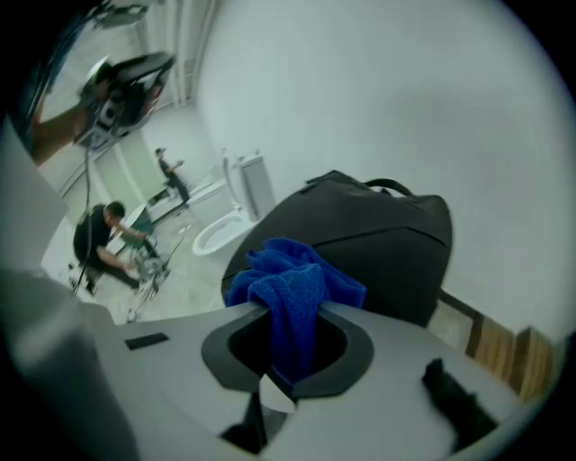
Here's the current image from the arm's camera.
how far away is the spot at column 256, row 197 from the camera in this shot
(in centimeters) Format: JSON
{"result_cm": 70.4}
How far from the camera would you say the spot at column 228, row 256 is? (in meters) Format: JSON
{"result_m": 0.719}
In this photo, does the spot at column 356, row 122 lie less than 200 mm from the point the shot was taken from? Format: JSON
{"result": false}
